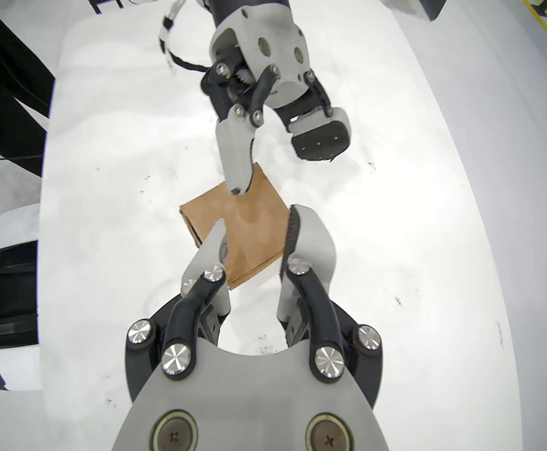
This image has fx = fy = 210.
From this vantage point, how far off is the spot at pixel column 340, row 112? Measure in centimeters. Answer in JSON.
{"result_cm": 17.3}
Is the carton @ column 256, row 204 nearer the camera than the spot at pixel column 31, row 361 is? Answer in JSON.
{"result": true}
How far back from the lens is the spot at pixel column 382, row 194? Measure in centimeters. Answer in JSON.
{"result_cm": 26.3}
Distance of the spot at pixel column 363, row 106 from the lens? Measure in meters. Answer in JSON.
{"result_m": 0.288}
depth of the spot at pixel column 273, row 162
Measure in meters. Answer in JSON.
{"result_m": 0.275}
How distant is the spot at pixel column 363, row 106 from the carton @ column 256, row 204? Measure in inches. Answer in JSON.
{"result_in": 9.7}
